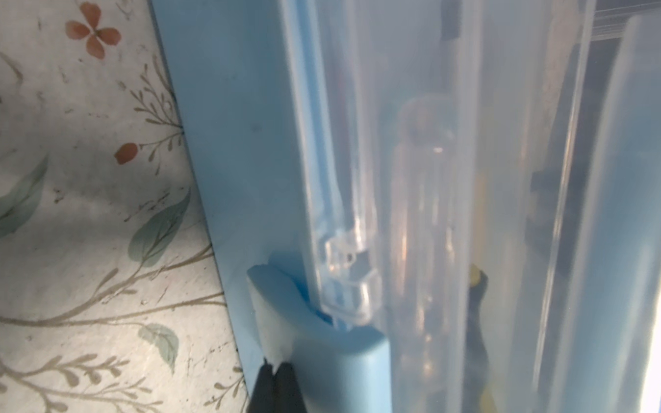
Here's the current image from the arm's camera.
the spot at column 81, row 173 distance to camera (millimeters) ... 94
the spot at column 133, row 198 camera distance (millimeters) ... 108
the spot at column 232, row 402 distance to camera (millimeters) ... 164
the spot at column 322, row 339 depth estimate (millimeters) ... 83
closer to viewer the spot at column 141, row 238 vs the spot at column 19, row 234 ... spot at column 19, row 234
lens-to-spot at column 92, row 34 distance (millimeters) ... 90
